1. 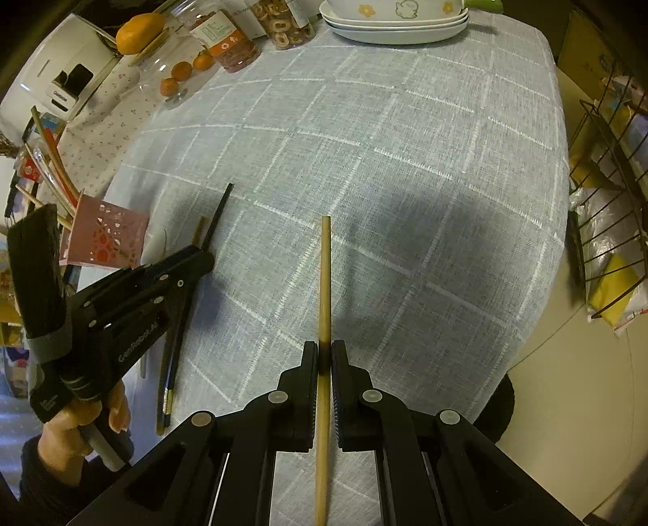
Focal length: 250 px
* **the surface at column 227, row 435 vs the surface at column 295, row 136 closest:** The surface at column 227, row 435.
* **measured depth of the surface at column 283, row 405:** 2.9 inches.
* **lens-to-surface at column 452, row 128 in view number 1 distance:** 5.5 inches.
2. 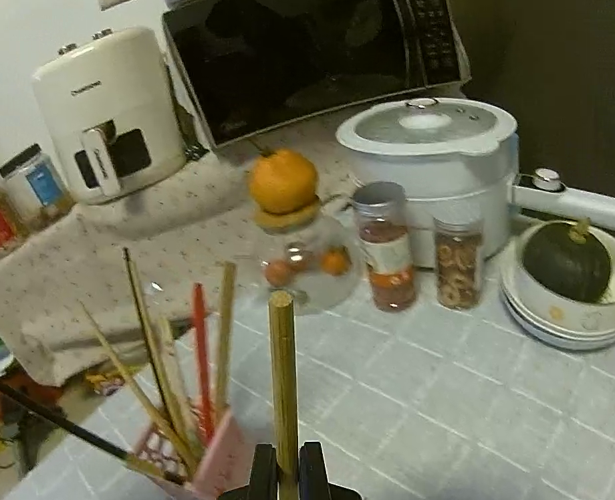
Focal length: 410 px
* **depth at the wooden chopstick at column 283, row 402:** 3.9 inches.
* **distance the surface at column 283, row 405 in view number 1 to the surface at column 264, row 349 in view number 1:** 3.9 inches.
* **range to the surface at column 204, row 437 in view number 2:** 11.9 inches.
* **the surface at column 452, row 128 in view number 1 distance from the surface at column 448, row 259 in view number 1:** 4.0 inches.
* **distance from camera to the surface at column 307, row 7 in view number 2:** 21.9 inches.
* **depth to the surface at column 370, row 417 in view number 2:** 14.7 inches.
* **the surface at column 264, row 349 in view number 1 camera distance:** 6.6 inches.
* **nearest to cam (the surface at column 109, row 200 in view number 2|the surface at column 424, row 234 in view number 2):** The surface at column 424, row 234 in view number 2.
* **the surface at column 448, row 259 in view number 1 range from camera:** 5.3 inches.
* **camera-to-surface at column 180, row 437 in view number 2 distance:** 12.3 inches.
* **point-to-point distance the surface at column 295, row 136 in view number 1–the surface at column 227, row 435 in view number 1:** 8.2 inches.
